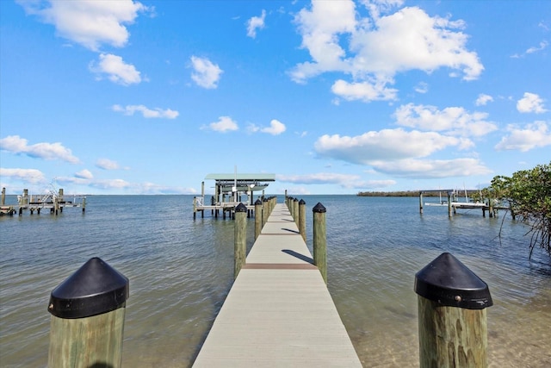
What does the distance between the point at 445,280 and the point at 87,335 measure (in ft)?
7.23

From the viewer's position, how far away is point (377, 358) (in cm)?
494

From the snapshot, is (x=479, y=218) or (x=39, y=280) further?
(x=479, y=218)

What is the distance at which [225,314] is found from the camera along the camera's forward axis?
4.39 metres

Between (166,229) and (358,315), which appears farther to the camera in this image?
(166,229)

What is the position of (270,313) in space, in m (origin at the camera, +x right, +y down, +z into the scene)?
(-0.08, 2.18, 4.46)

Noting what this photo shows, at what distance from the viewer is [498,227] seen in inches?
940

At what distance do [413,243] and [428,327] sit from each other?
16.7 metres

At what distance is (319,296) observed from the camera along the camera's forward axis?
515cm

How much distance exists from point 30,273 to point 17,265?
205 cm

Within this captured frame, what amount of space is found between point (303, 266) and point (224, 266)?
5.17 meters

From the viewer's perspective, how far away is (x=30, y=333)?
5891 millimetres

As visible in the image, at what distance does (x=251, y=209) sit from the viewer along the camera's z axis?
110 ft

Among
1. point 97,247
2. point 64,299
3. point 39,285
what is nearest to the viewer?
point 64,299

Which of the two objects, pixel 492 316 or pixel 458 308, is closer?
pixel 458 308

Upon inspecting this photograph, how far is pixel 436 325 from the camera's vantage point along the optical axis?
1674mm

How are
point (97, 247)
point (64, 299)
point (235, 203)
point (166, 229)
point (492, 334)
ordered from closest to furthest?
point (64, 299), point (492, 334), point (97, 247), point (166, 229), point (235, 203)

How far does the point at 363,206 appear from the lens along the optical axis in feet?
209

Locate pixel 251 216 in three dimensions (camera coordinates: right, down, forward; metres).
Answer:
(-3.05, 4.22, 34.16)

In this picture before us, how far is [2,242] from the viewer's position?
57.6 ft

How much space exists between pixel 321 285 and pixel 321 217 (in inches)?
81.4

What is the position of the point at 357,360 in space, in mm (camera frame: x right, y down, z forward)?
(1002, 2150, 3229)

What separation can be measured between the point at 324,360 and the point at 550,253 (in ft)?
38.9
